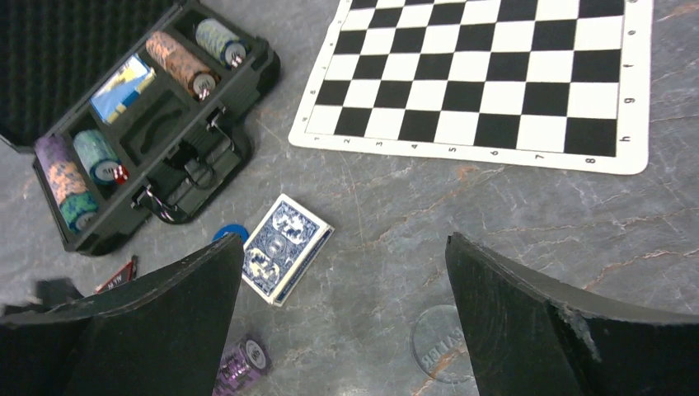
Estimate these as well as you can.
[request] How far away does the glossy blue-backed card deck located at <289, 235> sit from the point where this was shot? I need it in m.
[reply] 0.341 meters.
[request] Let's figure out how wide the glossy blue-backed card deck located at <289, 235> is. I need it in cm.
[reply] 8.8 centimeters wide.
